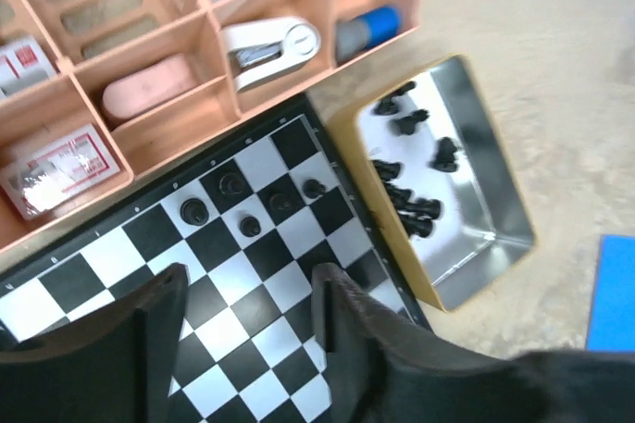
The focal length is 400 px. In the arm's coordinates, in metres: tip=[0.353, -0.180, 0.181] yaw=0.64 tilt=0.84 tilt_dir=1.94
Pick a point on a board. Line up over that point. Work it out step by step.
Board: pixel (249, 367)
Spot straight below the gripper: (204, 231)
Gap right in the image ≈ 0.036 m
Gap up in the image ≈ -0.110 m
Image right, in the arm's axes = (cos(yaw), sin(yaw)) = (cos(0.64), sin(0.64)) = (0.802, 0.597)
Image up, in the arm's axes = (-sin(yaw), cos(yaw)) = (-0.597, 0.802)
Move = gap right * image right + gap up * image up = 0.036 * (0.802, 0.597) + (-0.110) * (-0.597, 0.802) = (0.095, -0.067) m
Goal = tip + move = (0.353, -0.180) + (0.095, -0.067) = (0.448, -0.247) m
Distance to move = sqrt(0.095^2 + (-0.067)^2) = 0.116 m
Lined up already (within 0.02 m)? 0.116 >= 0.02, so no
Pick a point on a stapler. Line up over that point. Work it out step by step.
Stapler: pixel (271, 43)
Spot straight below the gripper: (204, 231)
Gap right in the image ≈ 0.039 m
Gap up in the image ≈ 0.128 m
Image right, in the arm's axes = (cos(yaw), sin(yaw)) = (cos(0.64), sin(0.64)) = (0.802, 0.597)
Image up, in the arm's axes = (-sin(yaw), cos(yaw)) = (-0.597, 0.802)
Move = gap right * image right + gap up * image up = 0.039 * (0.802, 0.597) + 0.128 * (-0.597, 0.802) = (-0.045, 0.126) m
Goal = tip + move = (0.353, -0.180) + (-0.045, 0.126) = (0.308, -0.054) m
Distance to move = sqrt((-0.045)^2 + 0.126^2) = 0.134 m
Lined up already (within 0.02 m)? 0.134 >= 0.02, so no
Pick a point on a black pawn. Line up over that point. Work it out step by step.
Black pawn: pixel (404, 124)
Spot straight below the gripper: (204, 231)
Gap right in the image ≈ 0.173 m
Gap up in the image ≈ 0.089 m
Image right, in the arm's axes = (cos(yaw), sin(yaw)) = (cos(0.64), sin(0.64)) = (0.802, 0.597)
Image up, in the arm's axes = (-sin(yaw), cos(yaw)) = (-0.597, 0.802)
Move = gap right * image right + gap up * image up = 0.173 * (0.802, 0.597) + 0.089 * (-0.597, 0.802) = (0.086, 0.175) m
Goal = tip + move = (0.353, -0.180) + (0.086, 0.175) = (0.439, -0.005) m
Distance to move = sqrt(0.086^2 + 0.175^2) = 0.195 m
Lined up already (within 0.02 m)? 0.195 >= 0.02, so no
